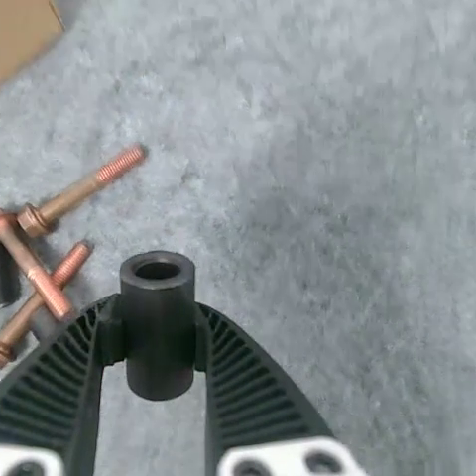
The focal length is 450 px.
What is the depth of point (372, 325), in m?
0.207
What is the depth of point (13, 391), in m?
0.090
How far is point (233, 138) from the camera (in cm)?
24.1
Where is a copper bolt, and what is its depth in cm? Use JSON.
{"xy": [35, 220], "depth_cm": 23.3}
